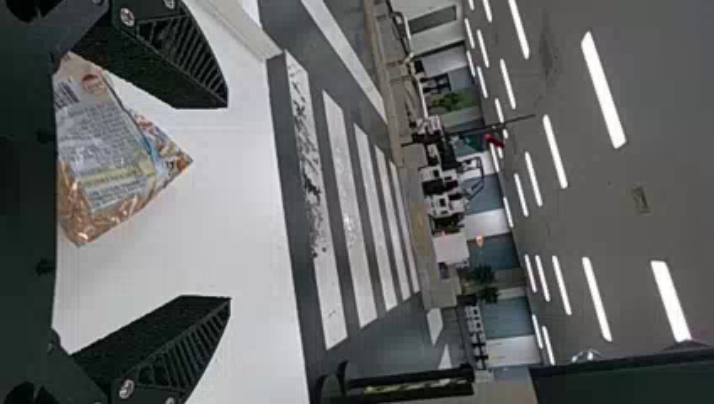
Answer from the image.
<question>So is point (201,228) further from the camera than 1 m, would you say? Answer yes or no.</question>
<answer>No.</answer>
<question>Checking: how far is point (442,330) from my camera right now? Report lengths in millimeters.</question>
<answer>7669</answer>
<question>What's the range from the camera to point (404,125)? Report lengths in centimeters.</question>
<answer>757.8</answer>
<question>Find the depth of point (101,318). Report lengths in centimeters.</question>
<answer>32.0</answer>
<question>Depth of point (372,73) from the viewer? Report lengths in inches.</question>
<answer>256.8</answer>
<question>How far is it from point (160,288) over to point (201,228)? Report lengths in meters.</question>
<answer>0.098</answer>
